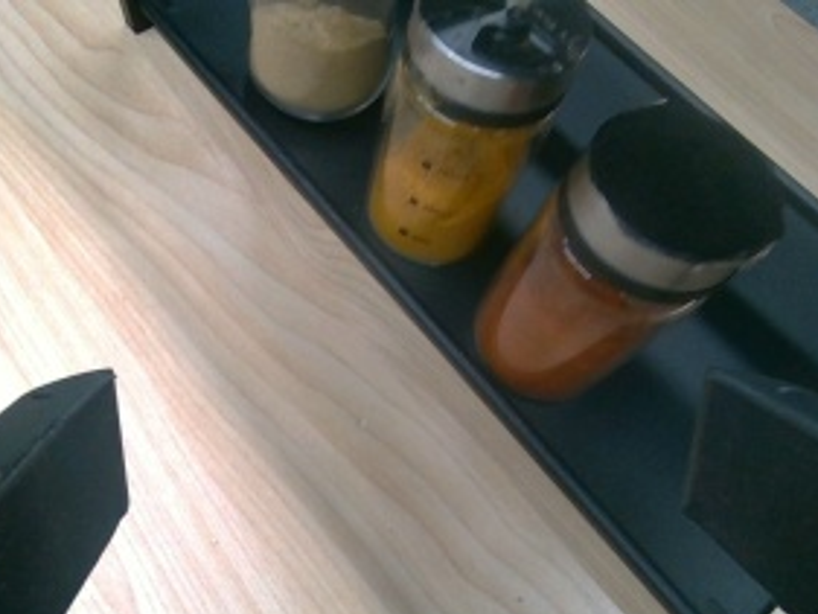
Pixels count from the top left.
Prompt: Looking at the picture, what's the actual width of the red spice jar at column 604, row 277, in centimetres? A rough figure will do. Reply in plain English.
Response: The red spice jar at column 604, row 277 is approximately 5 cm in width.

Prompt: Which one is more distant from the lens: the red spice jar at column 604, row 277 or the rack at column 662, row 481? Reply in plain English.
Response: Between the red spice jar at column 604, row 277 and the rack at column 662, row 481, the one lying at greater depth is the rack.

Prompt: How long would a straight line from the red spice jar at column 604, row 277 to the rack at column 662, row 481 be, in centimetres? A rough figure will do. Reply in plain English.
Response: A straight line from the red spice jar at column 604, row 277 to the rack at column 662, row 481 would be 13 cm long.

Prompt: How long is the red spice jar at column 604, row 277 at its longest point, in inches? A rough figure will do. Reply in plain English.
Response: The real-world length of the red spice jar at column 604, row 277 comes to approximately 5 in.

